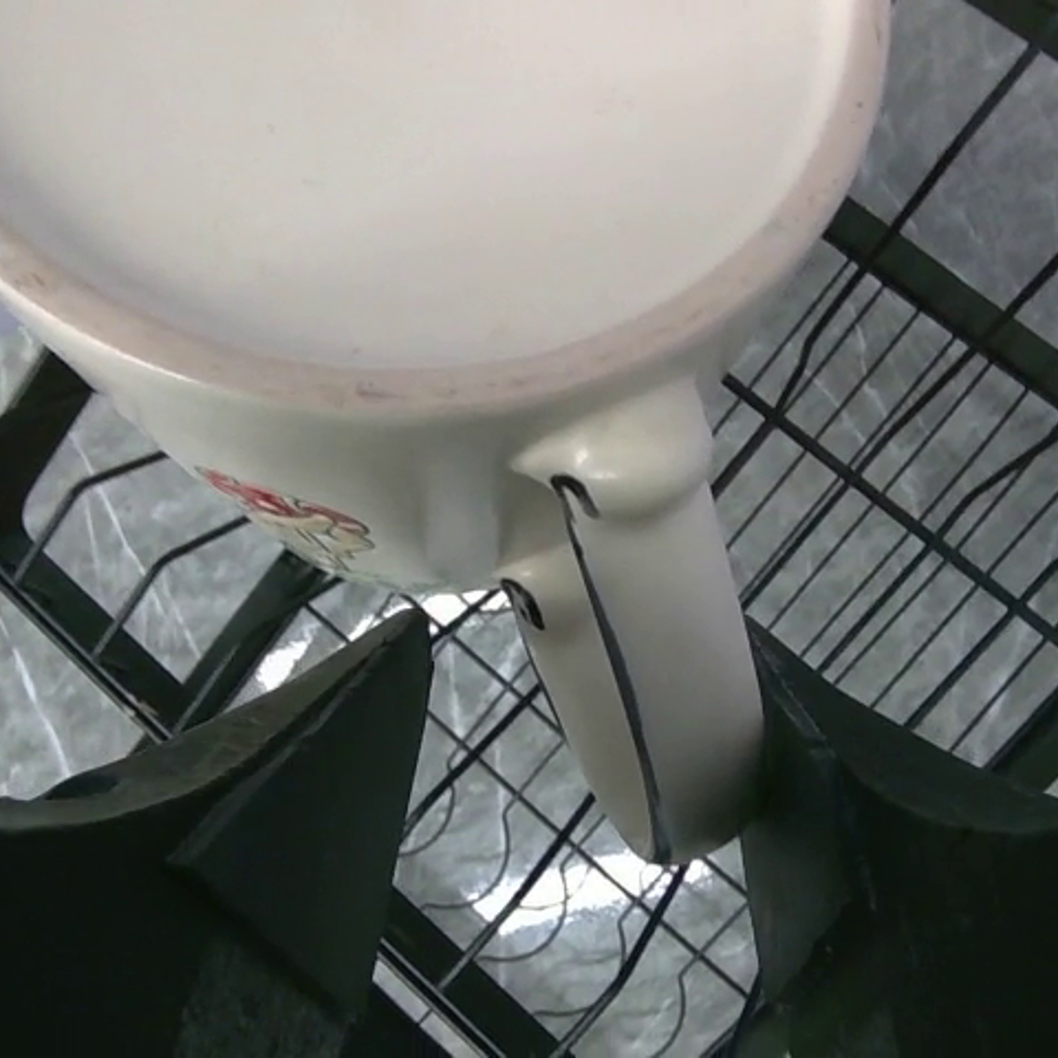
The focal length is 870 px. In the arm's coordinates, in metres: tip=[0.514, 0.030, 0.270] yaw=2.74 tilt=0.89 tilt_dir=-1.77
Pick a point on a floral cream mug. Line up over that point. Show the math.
Floral cream mug: pixel (386, 199)
Where the gripper would land: (724, 561)
Offset right in the picture ≈ 0.003 m
Offset up in the picture ≈ 0.048 m
Picture right, in the arm's axes = (cos(yaw), sin(yaw)) = (cos(2.74), sin(2.74)) = (-0.920, 0.391)
Picture up, in the arm's axes = (-sin(yaw), cos(yaw)) = (-0.391, -0.920)
Move = offset right · picture right + offset up · picture up = 0.003 · (-0.920, 0.391) + 0.048 · (-0.391, -0.920) = (-0.022, -0.043) m
Goal = tip + move = (0.514, 0.030) + (-0.022, -0.043) = (0.492, -0.013) m
Distance to move = √((-0.022)² + (-0.043)²) = 0.048 m
Lined up already (within 0.02 m)? 0.048 ≥ 0.02, so no
